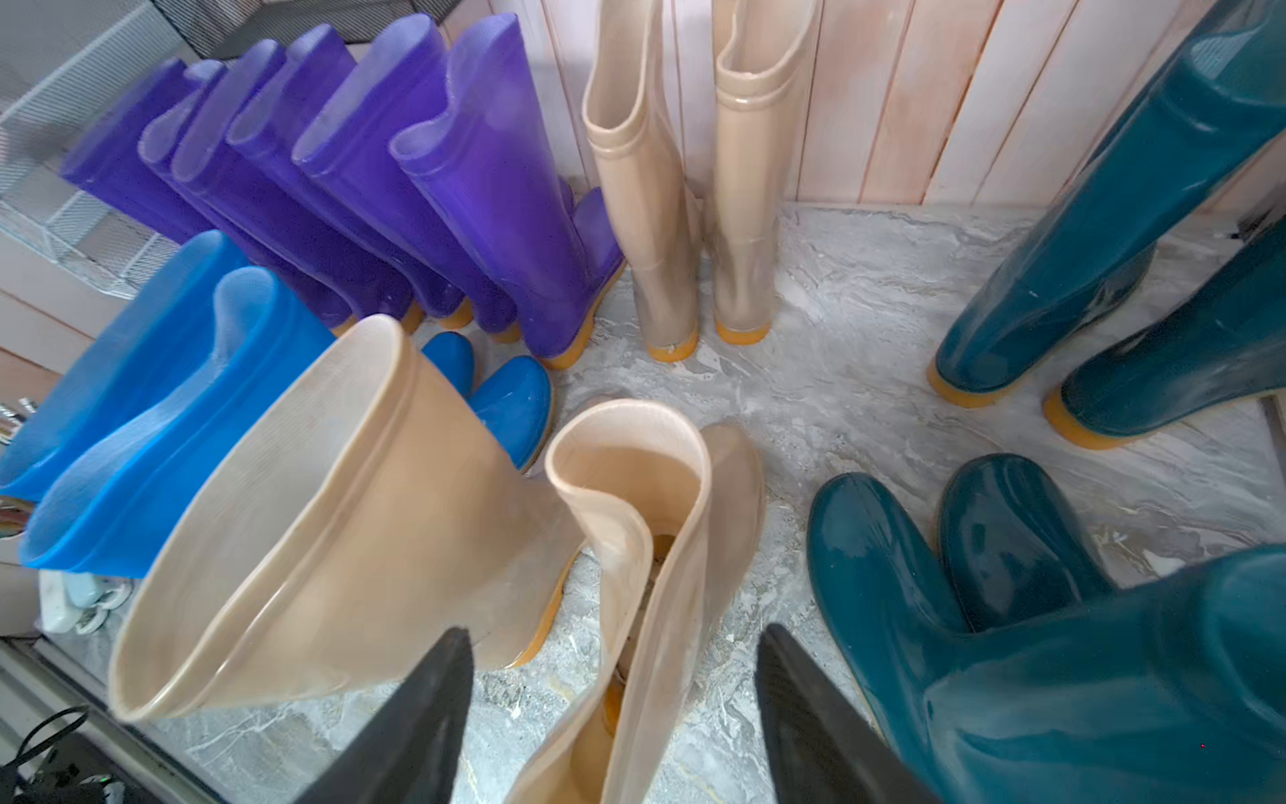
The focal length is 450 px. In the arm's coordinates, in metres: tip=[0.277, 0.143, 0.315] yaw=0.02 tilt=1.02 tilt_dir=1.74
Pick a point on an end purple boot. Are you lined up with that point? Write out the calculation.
End purple boot: at (475, 157)
Where the gripper would land if it went straight down: (712, 679)
Gap right in the image ≈ -0.111 m
Gap up in the image ≈ 0.278 m
Image right, in the arm's axes = (cos(yaw), sin(yaw)) = (cos(0.02), sin(0.02)) = (1.000, 0.020)
Image up, in the arm's axes = (-sin(yaw), cos(yaw)) = (-0.020, 1.000)
Move = gap right × image right + gap up × image up = -0.111 × (1.000, 0.020) + 0.278 × (-0.020, 1.000) = (-0.117, 0.276) m
Goal = tip + move = (0.277, 0.143) + (-0.117, 0.276) = (0.160, 0.419) m
Distance to move = √((-0.117)² + 0.276²) = 0.300 m
Lined up (within 0.02 m)? 0.300 ≥ 0.02, so no
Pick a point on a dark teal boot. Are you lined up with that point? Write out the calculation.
Dark teal boot: at (1118, 210)
Where the gripper would land if it went straight down: (712, 679)
Gap right in the image ≈ 0.226 m
Gap up in the image ≈ 0.180 m
Image right, in the arm's axes = (cos(yaw), sin(yaw)) = (cos(0.02), sin(0.02)) = (1.000, 0.020)
Image up, in the arm's axes = (-sin(yaw), cos(yaw)) = (-0.020, 1.000)
Move = gap right × image right + gap up × image up = 0.226 × (1.000, 0.020) + 0.180 × (-0.020, 1.000) = (0.222, 0.185) m
Goal = tip + move = (0.277, 0.143) + (0.222, 0.185) = (0.499, 0.328) m
Distance to move = √(0.222² + 0.185²) = 0.289 m
Lined up (within 0.02 m)? 0.289 ≥ 0.02, so no
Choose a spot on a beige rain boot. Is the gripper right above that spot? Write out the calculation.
Beige rain boot: at (765, 31)
Where the gripper would land if it went straight down: (712, 679)
Gap right in the image ≈ 0.079 m
Gap up in the image ≈ 0.302 m
Image right, in the arm's axes = (cos(yaw), sin(yaw)) = (cos(0.02), sin(0.02)) = (1.000, 0.020)
Image up, in the arm's axes = (-sin(yaw), cos(yaw)) = (-0.020, 1.000)
Move = gap right × image right + gap up × image up = 0.079 × (1.000, 0.020) + 0.302 × (-0.020, 1.000) = (0.073, 0.304) m
Goal = tip + move = (0.277, 0.143) + (0.073, 0.304) = (0.350, 0.447) m
Distance to move = √(0.073² + 0.304²) = 0.313 m
Lined up (within 0.02 m)? 0.313 ≥ 0.02, so no
